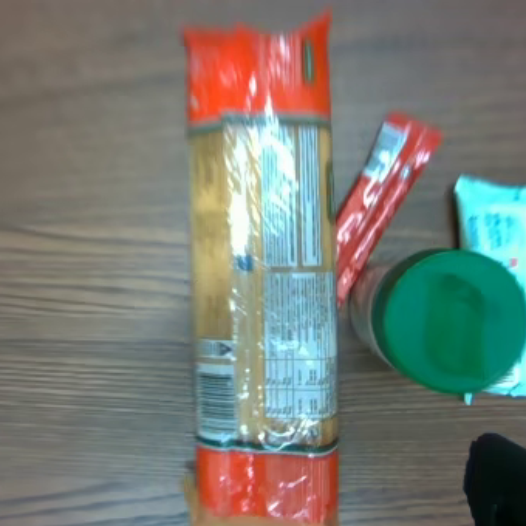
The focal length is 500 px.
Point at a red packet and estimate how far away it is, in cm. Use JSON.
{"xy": [407, 143], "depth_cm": 29.3}
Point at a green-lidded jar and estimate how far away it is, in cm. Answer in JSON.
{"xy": [438, 303], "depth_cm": 22.4}
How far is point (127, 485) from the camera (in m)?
0.319
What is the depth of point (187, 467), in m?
0.317
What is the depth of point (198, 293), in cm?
28.7
